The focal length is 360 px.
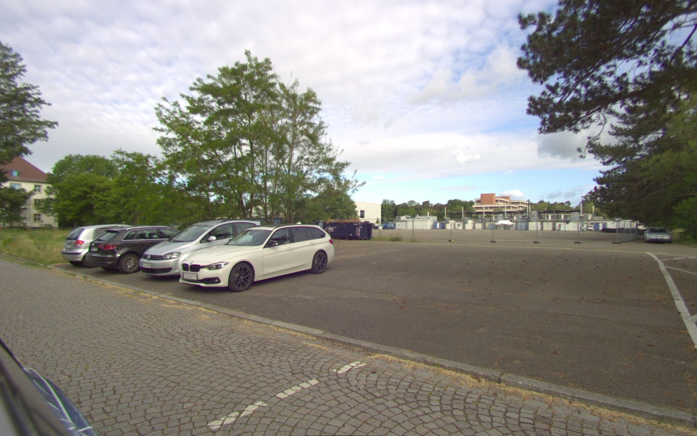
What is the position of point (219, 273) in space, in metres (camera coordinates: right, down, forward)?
(-2.66, 1.19, 7.81)

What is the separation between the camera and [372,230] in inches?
1328

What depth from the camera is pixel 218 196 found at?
1904 cm

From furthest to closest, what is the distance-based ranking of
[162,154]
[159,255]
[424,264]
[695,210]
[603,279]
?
[695,210], [162,154], [424,264], [159,255], [603,279]

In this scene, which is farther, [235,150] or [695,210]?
[695,210]

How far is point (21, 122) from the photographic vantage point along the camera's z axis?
2283 inches

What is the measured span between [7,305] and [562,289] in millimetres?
10978

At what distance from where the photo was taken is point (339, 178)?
23753 millimetres

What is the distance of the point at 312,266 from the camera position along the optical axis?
1022 cm

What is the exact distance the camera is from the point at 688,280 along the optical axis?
838 centimetres

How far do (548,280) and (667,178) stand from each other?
3924cm

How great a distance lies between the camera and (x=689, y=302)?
634 centimetres

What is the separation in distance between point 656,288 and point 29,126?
76477mm

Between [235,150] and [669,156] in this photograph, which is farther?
[669,156]

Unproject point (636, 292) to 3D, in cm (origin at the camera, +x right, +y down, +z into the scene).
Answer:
(595, 149, 734)

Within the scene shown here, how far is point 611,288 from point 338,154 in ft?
65.5

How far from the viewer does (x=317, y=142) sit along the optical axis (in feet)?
75.0

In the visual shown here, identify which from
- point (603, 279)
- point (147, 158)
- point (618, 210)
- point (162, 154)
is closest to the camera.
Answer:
point (603, 279)

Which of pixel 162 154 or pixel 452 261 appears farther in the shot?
pixel 162 154

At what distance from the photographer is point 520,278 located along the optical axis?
9.20 metres

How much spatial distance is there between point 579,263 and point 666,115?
5.35 m

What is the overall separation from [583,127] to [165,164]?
17946mm

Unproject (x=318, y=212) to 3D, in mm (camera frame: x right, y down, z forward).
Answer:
(-1661, -299, 24352)
